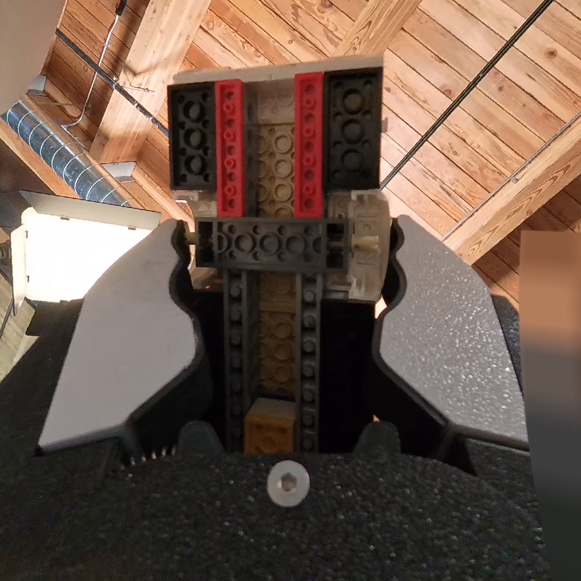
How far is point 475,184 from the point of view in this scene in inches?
85.01

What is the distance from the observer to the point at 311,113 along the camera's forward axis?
0.09 metres

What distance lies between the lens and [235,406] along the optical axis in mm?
122

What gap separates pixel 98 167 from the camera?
2421mm

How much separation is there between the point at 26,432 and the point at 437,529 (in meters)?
0.07

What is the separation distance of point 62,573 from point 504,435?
0.216 ft

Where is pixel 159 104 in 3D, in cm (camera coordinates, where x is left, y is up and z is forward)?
(109.0, 155.6, 273.4)

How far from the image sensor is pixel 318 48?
2.17m

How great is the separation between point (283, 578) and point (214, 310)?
8.1cm

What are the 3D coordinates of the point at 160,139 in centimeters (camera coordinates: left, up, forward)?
(113.2, 133.3, 290.9)

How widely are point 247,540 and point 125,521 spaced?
1.6 centimetres

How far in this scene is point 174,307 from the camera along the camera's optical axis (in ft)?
0.28

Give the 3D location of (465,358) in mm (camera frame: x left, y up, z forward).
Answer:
(-36, -13, 75)

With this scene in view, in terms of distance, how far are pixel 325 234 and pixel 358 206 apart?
15 millimetres

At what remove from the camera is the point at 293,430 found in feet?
0.39

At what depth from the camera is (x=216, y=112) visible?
98 mm

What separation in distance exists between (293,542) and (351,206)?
0.266 ft

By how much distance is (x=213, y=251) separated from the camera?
4.42 inches
